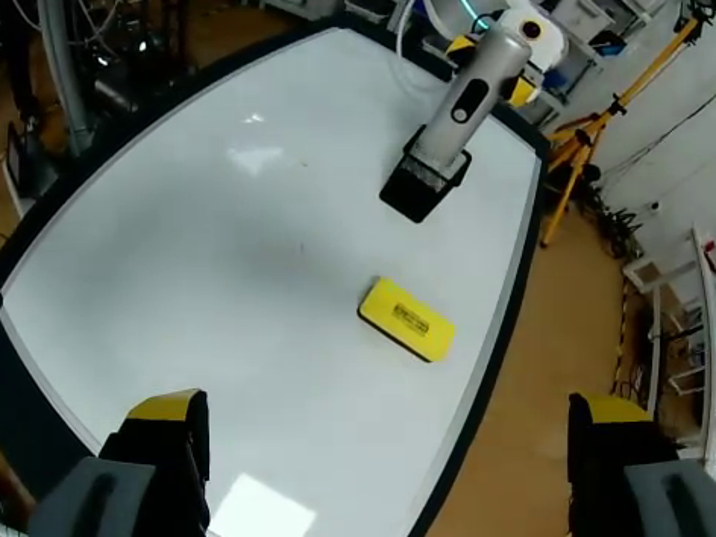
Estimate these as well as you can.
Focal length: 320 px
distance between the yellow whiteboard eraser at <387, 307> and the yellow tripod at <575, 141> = 176.0 cm
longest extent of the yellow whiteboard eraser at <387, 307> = 11.0 cm
